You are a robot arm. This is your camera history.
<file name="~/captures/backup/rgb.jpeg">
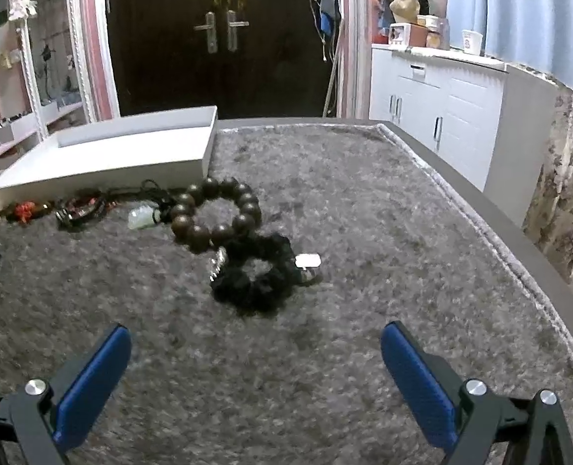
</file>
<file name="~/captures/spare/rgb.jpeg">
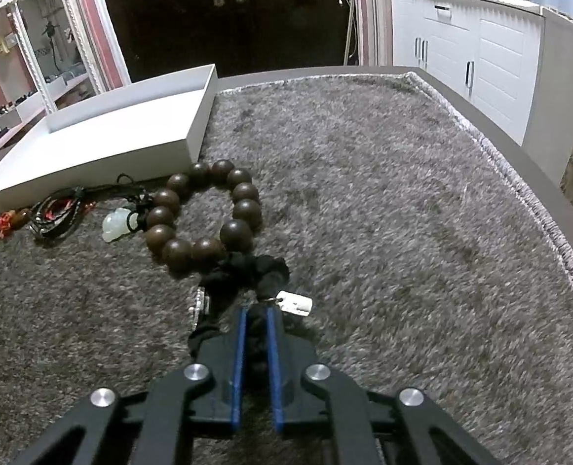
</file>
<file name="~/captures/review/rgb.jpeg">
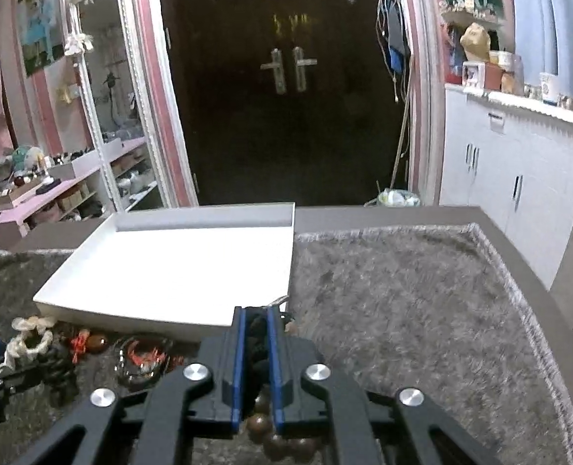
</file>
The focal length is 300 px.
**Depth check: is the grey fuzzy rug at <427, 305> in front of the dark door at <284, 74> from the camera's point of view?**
yes

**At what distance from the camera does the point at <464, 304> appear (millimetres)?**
approx. 290 mm

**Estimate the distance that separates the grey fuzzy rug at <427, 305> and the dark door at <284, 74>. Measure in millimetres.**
approx. 1643 mm

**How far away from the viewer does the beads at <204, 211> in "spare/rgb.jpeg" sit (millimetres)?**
approx. 210 mm

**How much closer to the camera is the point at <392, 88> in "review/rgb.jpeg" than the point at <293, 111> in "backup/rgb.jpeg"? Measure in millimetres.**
277 mm

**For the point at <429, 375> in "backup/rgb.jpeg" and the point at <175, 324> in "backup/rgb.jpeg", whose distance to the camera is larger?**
the point at <175, 324> in "backup/rgb.jpeg"

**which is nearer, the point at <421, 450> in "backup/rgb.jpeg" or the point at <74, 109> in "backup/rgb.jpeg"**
the point at <421, 450> in "backup/rgb.jpeg"

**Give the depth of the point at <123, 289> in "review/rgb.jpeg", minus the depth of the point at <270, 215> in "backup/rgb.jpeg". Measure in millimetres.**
83 mm

